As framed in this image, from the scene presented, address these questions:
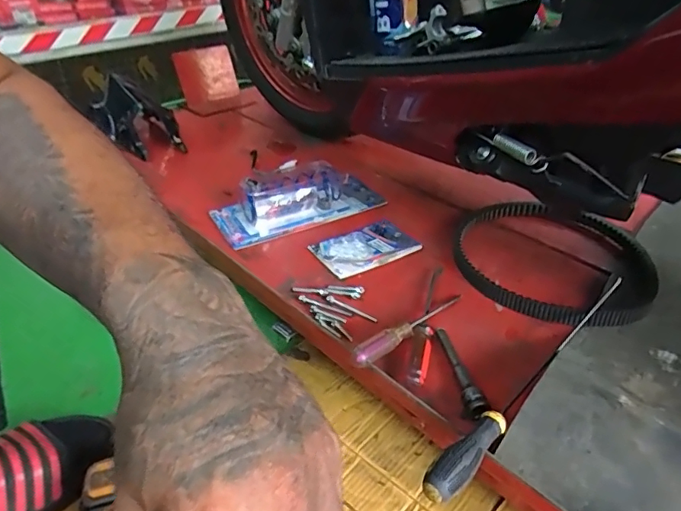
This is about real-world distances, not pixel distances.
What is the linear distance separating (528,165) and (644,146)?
4.20 inches

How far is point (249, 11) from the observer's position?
108.9 cm

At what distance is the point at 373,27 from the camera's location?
0.685 metres

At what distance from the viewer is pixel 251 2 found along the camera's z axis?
1072 mm

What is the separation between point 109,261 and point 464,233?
0.575m

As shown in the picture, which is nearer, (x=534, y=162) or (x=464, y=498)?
(x=534, y=162)

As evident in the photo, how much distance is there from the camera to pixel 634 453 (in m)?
0.401

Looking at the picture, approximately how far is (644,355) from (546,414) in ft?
0.619

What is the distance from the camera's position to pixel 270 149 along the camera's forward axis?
1.071 m

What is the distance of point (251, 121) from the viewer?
1.263 metres

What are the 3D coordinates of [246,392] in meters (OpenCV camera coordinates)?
(-0.036, 0.052, 0.196)

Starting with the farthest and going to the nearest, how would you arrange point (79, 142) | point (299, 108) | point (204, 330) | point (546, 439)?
point (299, 108)
point (546, 439)
point (79, 142)
point (204, 330)

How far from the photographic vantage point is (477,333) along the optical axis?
1.911 ft

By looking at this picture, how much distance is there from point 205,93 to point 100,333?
0.743 metres

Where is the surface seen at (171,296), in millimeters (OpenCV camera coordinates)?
(-72, 18, 222)

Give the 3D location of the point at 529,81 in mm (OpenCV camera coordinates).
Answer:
(170, -156, 447)

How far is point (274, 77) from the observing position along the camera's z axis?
1131 millimetres

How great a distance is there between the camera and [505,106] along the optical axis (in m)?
0.480

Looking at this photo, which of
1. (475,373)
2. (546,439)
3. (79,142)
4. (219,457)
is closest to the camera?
(219,457)

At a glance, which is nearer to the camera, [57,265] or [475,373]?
[57,265]

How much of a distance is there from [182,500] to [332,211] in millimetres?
702

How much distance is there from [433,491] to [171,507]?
27.3 cm

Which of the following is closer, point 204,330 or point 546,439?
point 204,330
